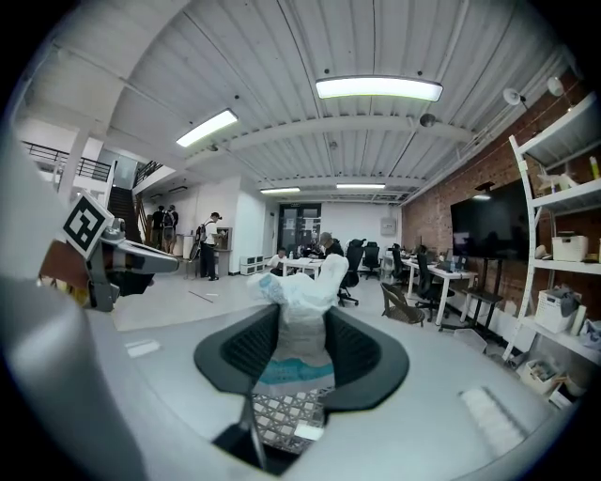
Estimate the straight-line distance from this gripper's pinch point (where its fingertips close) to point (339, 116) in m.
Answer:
2.41

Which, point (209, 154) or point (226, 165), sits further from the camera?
point (226, 165)

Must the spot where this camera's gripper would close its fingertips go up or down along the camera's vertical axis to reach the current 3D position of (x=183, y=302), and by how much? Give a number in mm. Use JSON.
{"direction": "down", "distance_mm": 973}

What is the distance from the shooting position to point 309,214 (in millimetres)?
4708

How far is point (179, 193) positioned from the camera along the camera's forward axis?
170.86 inches

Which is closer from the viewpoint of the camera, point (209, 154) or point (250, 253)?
point (209, 154)

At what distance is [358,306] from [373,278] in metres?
2.17

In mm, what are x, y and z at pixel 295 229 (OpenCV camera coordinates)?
(-262, -229, 4807)

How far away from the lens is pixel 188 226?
4.06m

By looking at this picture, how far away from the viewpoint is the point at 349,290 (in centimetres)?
295.8

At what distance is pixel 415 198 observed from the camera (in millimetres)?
3441

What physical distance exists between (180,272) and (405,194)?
6916mm

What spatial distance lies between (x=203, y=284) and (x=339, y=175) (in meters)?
4.19

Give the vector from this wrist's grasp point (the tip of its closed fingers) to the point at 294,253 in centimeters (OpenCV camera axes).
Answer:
(-14.5, 24.3, 236.6)

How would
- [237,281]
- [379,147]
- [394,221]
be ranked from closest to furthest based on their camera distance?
[379,147] → [237,281] → [394,221]

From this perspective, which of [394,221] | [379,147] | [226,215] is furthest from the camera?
[394,221]

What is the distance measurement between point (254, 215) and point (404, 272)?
446.5 centimetres

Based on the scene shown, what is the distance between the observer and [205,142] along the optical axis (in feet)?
7.06

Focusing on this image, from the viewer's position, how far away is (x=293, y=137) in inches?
87.07

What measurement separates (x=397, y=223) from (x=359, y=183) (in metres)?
2.24

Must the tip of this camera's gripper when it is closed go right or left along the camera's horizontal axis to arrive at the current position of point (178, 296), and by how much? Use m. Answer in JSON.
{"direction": "left", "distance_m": 2.084}

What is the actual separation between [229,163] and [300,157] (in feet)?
5.84

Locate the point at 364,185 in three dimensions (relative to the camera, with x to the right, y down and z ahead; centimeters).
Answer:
(146.6, -120.7, 309.8)

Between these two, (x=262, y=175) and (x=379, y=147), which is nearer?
(x=379, y=147)

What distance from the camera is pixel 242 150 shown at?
2580mm

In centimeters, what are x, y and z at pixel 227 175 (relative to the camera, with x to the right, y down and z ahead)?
(-221.3, -179.9, 368.7)

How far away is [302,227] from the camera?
186.79 inches
